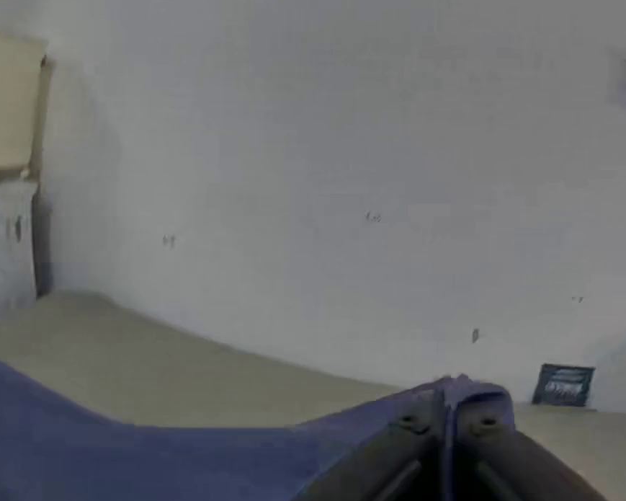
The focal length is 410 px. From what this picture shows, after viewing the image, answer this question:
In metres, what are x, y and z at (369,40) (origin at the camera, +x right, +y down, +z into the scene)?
(0.122, -0.553, 0.988)

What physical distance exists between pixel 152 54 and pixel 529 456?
1.420m

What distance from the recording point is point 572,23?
811 millimetres

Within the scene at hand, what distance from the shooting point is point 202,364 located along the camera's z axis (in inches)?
45.10

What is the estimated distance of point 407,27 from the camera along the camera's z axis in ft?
3.122

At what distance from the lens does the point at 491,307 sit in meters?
1.051

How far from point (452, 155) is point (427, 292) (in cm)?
38.1

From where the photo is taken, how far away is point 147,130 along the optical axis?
1245mm

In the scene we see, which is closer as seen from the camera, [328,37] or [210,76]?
[328,37]

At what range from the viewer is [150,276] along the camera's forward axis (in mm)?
1353

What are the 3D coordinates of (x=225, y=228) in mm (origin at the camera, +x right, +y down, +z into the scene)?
(-262, -62, 1227)

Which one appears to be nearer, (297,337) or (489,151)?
(489,151)

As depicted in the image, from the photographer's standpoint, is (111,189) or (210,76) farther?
(111,189)

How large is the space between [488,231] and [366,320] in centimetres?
42.9

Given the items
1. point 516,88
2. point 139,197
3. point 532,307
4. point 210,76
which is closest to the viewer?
point 516,88

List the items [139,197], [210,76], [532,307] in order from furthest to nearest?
[139,197] > [210,76] > [532,307]

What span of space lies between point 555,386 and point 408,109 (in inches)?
36.37

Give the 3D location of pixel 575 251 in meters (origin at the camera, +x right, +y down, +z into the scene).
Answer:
(0.704, 0.014, 0.947)

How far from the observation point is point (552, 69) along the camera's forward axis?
0.860m

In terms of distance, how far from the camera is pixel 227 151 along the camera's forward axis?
117.3cm

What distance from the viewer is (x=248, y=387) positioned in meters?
1.070

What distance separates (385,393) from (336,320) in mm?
248

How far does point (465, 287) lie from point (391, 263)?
0.215 m
